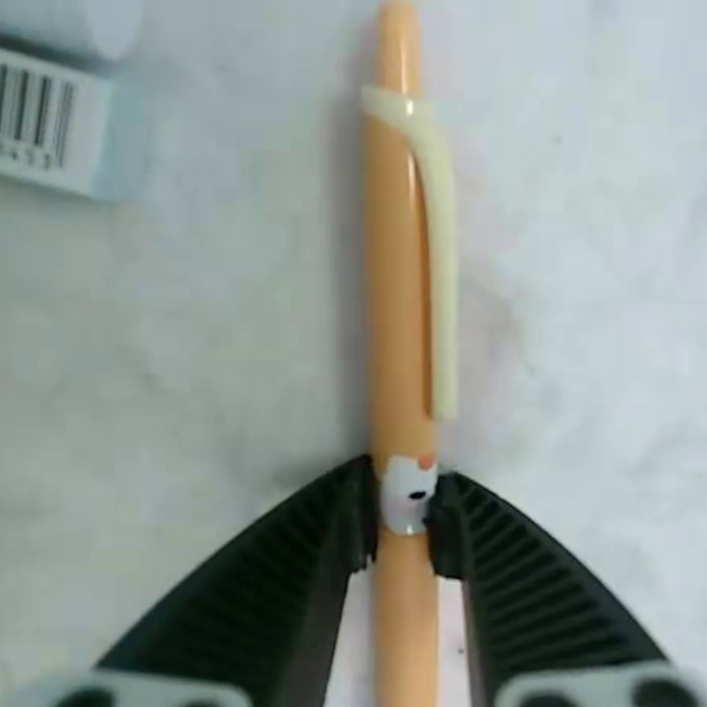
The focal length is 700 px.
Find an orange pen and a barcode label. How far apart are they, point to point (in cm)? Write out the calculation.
Orange pen: pixel (400, 281), depth ≈ 11.9 cm
Barcode label: pixel (10, 102), depth ≈ 10.6 cm
Difference in the image plane ≈ 6.3 cm
Depth difference = 11.9 - 10.6 = 1.3 cm
Distance = √(difference in the image plane² + depth difference²) = √(6.3² + 1.3²) = 6.4 cm
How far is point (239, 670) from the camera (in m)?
0.08
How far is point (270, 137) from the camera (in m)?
0.12
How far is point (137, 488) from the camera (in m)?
0.13
